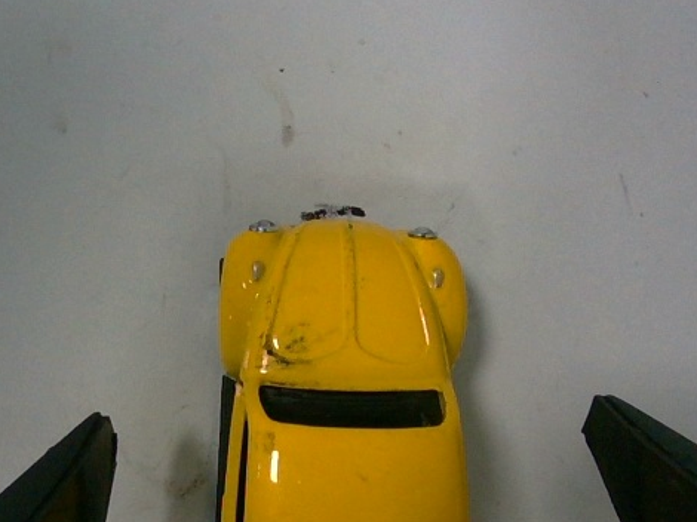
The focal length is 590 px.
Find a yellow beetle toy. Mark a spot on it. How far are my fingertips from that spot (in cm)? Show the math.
Where the fingertips would meet: at (324, 418), depth ≈ 10.0 cm
Yellow beetle toy: at (344, 368), depth ≈ 9.8 cm
Forward = object depth − fingertip depth = 9.8 − 10.0 = -0.2 cm
Right of the fingertips ≈ 0.3 cm
Down from the fingertips ≈ -0.9 cm
Distance = √(forward² + right² + down²) = √((-0.2)² + 0.3² + (-0.9)²) = 1.0 cm
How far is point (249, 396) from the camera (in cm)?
9.6
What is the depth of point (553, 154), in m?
0.142
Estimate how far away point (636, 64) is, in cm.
14.8
